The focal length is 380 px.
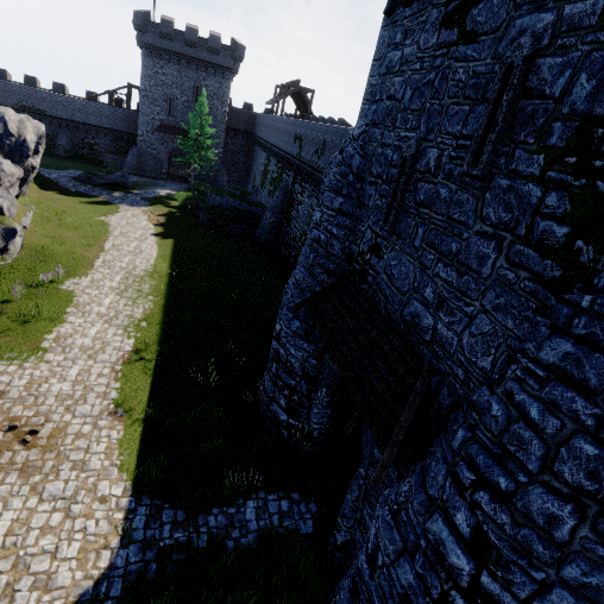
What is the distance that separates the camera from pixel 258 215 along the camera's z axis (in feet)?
114

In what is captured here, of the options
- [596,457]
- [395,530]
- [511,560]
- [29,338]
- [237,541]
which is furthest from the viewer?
[29,338]

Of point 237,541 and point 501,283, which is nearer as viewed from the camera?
point 501,283

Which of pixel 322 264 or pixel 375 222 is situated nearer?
pixel 375 222

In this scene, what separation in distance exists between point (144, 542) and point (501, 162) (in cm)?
1102

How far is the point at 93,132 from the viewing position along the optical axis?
157ft

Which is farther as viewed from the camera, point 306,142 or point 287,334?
point 306,142

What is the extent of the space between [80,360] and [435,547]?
43.4 ft

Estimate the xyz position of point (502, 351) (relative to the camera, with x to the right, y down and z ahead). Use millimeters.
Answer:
(2962, 710, 5493)

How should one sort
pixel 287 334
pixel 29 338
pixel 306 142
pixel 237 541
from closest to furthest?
pixel 237 541 → pixel 287 334 → pixel 29 338 → pixel 306 142

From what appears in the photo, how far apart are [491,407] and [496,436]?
1.29 feet

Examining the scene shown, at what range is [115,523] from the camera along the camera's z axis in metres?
9.55

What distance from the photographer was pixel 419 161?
7947 millimetres

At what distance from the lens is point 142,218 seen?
104 ft

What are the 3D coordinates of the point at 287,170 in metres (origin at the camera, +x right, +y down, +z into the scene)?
(-1.18, -11.31, 32.19)

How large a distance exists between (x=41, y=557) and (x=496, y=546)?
29.8 feet

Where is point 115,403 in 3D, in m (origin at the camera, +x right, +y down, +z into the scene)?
(-5.98, 3.25, 12.74)

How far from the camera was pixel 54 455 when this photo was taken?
10621 millimetres

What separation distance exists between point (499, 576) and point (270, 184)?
37321mm

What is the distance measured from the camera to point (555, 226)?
15.8 feet

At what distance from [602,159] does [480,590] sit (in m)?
5.58

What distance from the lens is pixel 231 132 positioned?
50.7 m

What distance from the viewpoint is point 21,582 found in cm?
810
